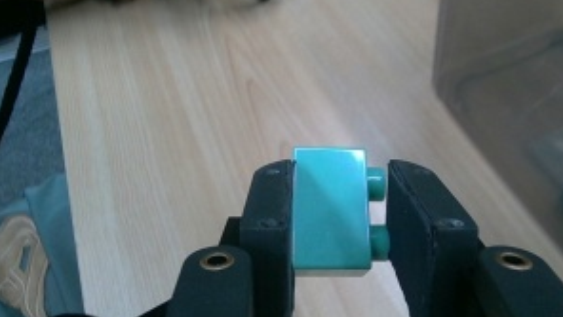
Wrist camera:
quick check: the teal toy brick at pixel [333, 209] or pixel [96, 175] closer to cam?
The teal toy brick at pixel [333, 209].

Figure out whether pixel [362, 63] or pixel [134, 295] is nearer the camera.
Pixel [134, 295].

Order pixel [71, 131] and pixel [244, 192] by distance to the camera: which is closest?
Pixel [244, 192].

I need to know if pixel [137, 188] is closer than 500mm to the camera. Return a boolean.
True

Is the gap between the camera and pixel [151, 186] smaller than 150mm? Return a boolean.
False

